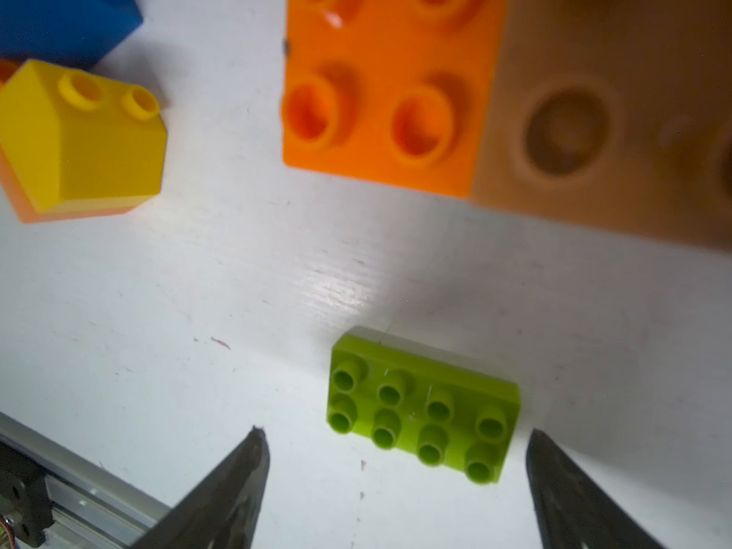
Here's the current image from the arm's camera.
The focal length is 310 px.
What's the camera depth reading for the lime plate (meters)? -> roughly 0.101 m
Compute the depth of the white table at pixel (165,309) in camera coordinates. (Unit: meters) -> roughly 0.138 m
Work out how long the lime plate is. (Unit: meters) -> roughly 0.061 m
